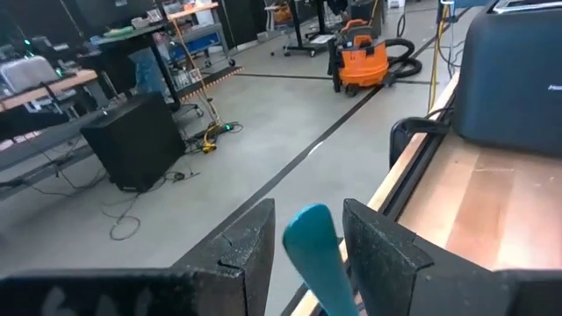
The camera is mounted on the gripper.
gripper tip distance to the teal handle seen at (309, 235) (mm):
16
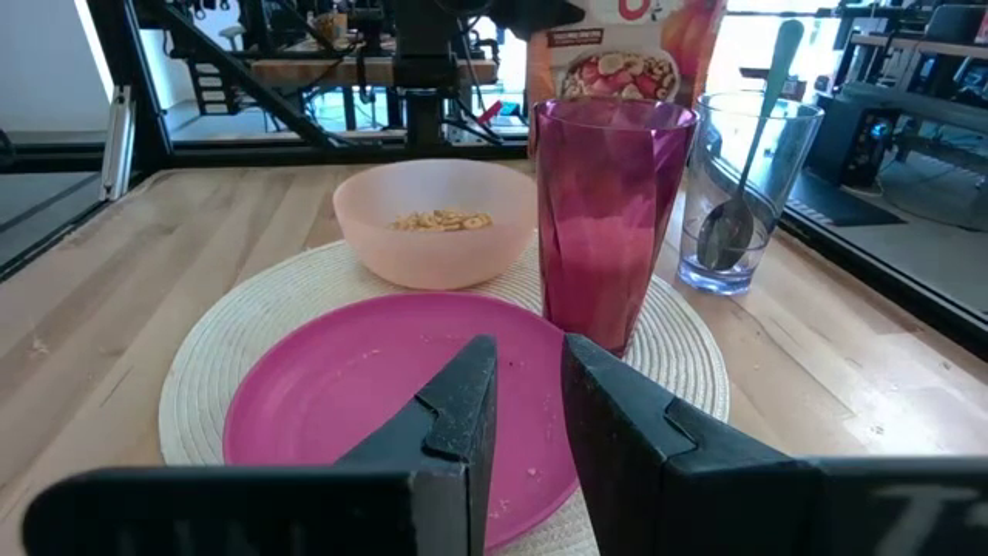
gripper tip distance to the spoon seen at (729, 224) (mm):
337
